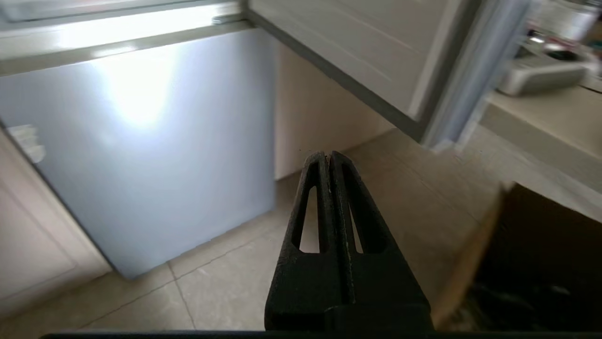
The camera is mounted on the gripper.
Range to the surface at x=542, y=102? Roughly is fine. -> approx. 46 cm
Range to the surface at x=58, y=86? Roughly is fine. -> approx. 60 cm
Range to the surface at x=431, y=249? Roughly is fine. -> approx. 126 cm
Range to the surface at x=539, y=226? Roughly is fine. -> approx. 99 cm
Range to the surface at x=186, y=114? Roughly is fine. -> approx. 80 cm
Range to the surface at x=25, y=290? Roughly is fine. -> approx. 95 cm
